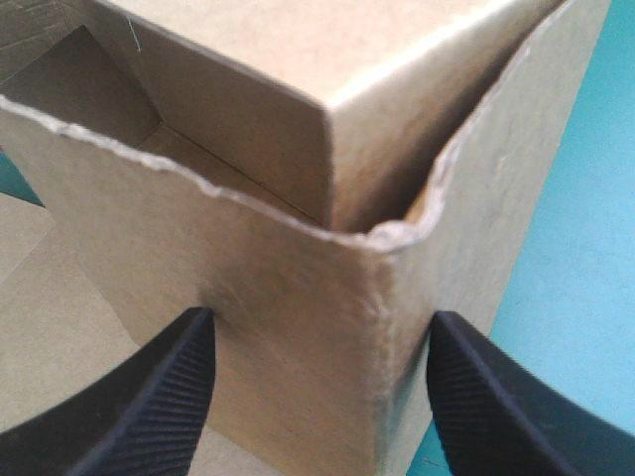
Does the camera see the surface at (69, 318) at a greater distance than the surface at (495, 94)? yes
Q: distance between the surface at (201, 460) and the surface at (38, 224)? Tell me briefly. Around 8.3 inches.
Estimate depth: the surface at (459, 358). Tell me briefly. 3.9 inches.
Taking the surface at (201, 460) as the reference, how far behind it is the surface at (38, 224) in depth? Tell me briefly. 4.3 inches.
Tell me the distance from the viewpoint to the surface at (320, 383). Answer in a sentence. It's roughly 4.7 inches from the lens.
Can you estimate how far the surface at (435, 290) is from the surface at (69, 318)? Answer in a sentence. That's roughly 10.5 inches.
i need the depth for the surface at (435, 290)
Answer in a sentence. The surface at (435, 290) sits about 4.2 inches away.
